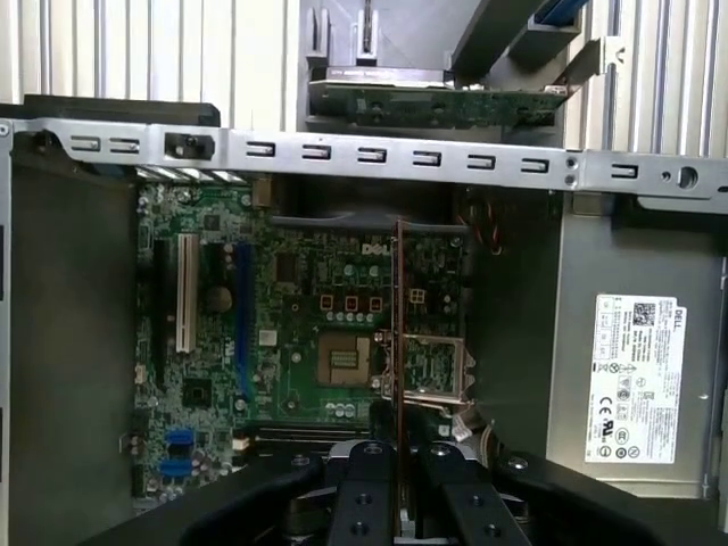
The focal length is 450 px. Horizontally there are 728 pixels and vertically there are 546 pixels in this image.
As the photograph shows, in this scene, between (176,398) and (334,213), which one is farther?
(176,398)

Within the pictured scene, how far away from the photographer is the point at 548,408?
0.672ft

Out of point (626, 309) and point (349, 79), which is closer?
point (626, 309)

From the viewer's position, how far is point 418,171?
18.0 cm

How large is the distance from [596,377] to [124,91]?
1.206 feet

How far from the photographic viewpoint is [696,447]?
208 millimetres

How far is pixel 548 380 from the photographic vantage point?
20.6cm

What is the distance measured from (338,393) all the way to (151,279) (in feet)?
0.538

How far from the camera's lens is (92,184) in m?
0.281

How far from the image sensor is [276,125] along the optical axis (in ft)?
1.121

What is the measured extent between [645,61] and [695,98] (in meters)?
0.050

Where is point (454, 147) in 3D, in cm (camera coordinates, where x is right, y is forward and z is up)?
(3.6, 18.0, 5.3)

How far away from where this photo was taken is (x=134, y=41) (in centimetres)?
33.5

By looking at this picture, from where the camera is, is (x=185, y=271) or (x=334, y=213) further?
(x=185, y=271)

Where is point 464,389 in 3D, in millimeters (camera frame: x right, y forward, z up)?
(71, 322, -80)

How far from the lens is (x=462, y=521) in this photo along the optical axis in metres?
0.084

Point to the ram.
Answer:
(397, 317)

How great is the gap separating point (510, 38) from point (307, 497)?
0.291 meters
